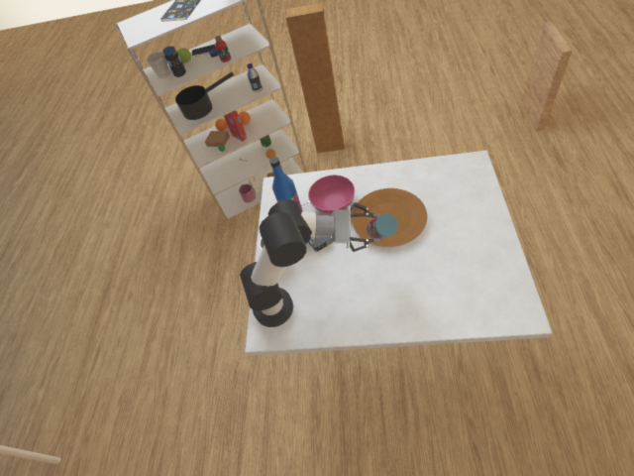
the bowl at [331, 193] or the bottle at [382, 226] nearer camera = The bottle.
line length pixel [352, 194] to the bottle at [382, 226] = 1.3ft.
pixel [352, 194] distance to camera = 4.8ft.
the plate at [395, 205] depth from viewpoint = 4.7ft.
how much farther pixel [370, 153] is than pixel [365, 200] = 4.4ft.
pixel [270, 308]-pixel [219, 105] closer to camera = Pixel [270, 308].
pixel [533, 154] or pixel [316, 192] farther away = Pixel [533, 154].
